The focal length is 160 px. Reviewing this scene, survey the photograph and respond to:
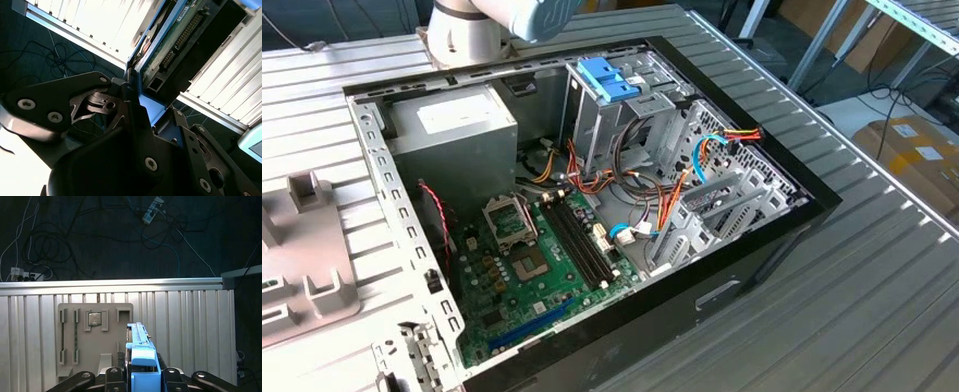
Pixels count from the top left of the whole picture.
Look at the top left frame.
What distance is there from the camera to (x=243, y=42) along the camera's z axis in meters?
0.407

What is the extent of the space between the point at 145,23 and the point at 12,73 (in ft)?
5.074

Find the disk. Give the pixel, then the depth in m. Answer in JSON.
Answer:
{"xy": [180, 33], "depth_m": 0.112}

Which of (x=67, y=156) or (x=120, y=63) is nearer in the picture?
(x=67, y=156)

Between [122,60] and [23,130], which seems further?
[122,60]

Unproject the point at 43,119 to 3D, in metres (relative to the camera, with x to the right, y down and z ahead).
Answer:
(-0.036, 0.009, 0.066)

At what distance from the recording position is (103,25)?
42.5 cm

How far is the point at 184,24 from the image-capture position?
111 millimetres

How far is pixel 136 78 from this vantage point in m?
0.151

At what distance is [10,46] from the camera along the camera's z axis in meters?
1.363

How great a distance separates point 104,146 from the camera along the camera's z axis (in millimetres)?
72

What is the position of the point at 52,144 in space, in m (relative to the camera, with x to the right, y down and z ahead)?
(-0.033, 0.020, 0.069)

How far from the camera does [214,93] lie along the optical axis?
482 mm

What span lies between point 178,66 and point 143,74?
0.137 feet

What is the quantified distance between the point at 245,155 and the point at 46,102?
206.5 centimetres

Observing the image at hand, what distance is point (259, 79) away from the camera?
0.447 metres

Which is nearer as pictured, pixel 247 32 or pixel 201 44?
pixel 201 44

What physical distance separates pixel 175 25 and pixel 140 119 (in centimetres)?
8.5
